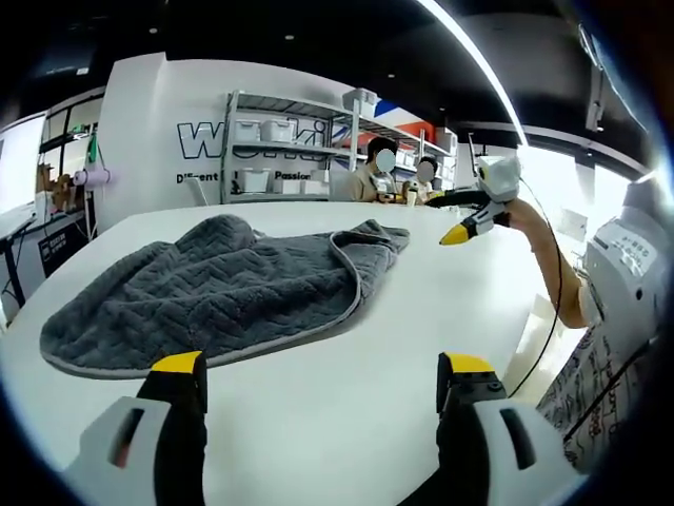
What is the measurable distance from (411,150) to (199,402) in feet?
15.166

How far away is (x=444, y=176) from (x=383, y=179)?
345.6cm

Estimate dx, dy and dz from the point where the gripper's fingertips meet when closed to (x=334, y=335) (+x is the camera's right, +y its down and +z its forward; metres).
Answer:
(0.005, 0.026, 0.076)

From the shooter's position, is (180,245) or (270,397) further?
(180,245)

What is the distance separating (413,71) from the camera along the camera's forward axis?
2478mm

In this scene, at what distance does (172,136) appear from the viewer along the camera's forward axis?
6.520ft

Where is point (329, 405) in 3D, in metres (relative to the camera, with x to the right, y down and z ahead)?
(-0.002, 0.101, 0.125)

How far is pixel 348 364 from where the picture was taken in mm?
166

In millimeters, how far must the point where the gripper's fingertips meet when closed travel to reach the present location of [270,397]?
62

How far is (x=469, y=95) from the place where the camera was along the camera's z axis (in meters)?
2.765

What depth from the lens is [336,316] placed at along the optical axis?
0.701 ft

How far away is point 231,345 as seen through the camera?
158 mm

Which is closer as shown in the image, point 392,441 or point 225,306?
point 392,441

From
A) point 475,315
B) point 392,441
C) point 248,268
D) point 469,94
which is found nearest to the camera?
point 392,441

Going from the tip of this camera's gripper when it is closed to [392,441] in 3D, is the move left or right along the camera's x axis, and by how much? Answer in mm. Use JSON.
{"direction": "right", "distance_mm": 40}

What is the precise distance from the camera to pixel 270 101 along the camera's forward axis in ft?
7.236

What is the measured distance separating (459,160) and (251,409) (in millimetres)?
6283

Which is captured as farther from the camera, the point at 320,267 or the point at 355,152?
the point at 355,152

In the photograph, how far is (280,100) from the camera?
2.205 m

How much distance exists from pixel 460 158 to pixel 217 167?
5.515 m

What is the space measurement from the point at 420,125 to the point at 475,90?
1.644 metres

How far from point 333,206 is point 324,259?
87.1 cm

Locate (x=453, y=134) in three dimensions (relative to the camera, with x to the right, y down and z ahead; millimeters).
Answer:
(2829, -2791, 4055)

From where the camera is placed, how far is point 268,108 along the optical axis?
2.474 meters

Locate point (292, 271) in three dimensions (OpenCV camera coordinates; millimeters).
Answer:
(-54, 23, 300)

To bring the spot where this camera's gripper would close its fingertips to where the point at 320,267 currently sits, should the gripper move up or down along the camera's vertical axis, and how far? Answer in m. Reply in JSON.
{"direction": "up", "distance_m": 0.033}

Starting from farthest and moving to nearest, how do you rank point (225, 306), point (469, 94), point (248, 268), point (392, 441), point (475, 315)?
1. point (469, 94)
2. point (248, 268)
3. point (475, 315)
4. point (225, 306)
5. point (392, 441)
